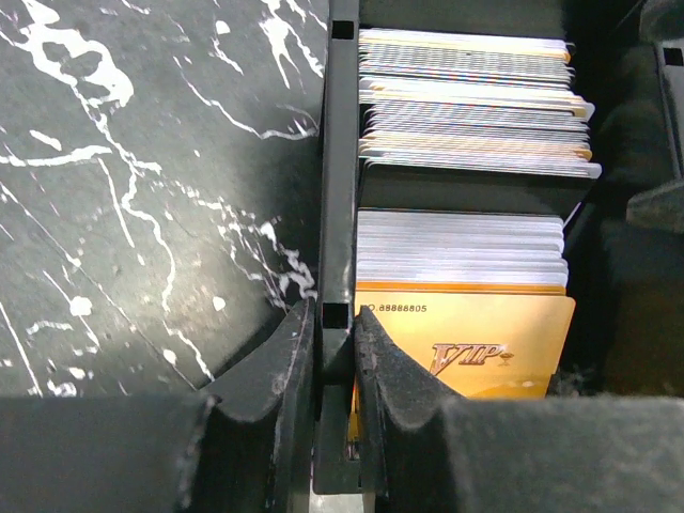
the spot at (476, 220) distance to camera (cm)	18.0
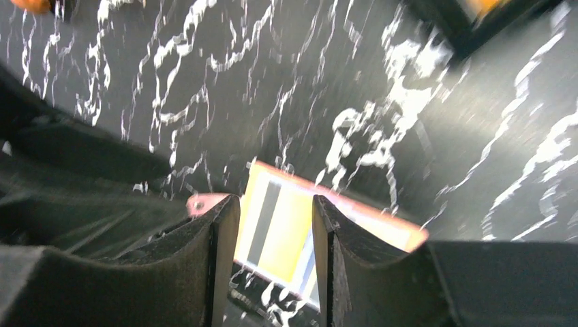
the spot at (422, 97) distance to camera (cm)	21.7
